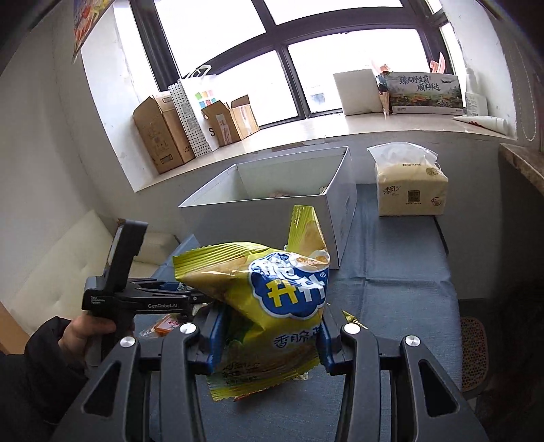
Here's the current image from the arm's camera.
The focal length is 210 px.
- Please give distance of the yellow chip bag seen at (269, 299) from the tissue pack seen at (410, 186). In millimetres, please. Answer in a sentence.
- The estimated distance from the tissue pack seen at (410, 186) to the yellow chip bag seen at (269, 299) is 331 millimeters.
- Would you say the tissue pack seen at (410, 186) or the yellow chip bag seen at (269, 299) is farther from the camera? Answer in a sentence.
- Of the tissue pack seen at (410, 186) and the yellow chip bag seen at (269, 299), the camera is farther from the tissue pack.
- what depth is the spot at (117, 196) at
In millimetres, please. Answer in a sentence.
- The spot at (117, 196) lies at roughly 987 millimeters from the camera.
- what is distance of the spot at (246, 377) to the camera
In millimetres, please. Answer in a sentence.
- As far as I can tell, the spot at (246, 377) is 94 millimeters from the camera.
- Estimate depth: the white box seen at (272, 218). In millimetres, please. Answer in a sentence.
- The distance between the lens and the white box seen at (272, 218) is 282 millimeters.
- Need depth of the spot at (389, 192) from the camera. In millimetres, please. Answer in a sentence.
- In this image, the depth of the spot at (389, 192) is roughly 309 millimeters.
